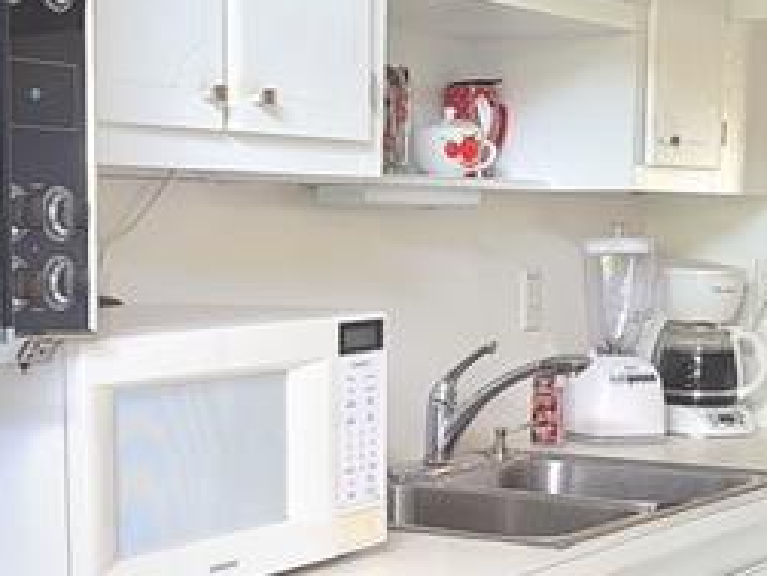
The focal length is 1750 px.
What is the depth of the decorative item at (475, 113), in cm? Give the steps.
Edges: (468, 79), (490, 176)
Physical size ≈ 15.9 cm
Size in pixels = √((490 − 468)² + (176 − 79)²) = 99 px
Distance = focal length × physical size / size in pixels = 1750 × 15.9 / 99 = 281.1 cm
